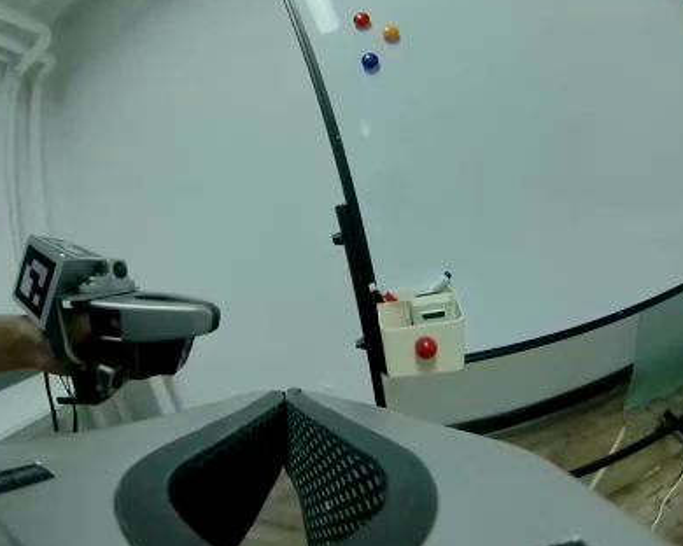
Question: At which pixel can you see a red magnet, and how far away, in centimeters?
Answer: (x=359, y=21), 37 cm

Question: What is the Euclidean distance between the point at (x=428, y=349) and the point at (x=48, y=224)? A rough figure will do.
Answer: ~197 cm

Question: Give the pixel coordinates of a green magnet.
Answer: This image doesn't seem to have a green magnet in it.

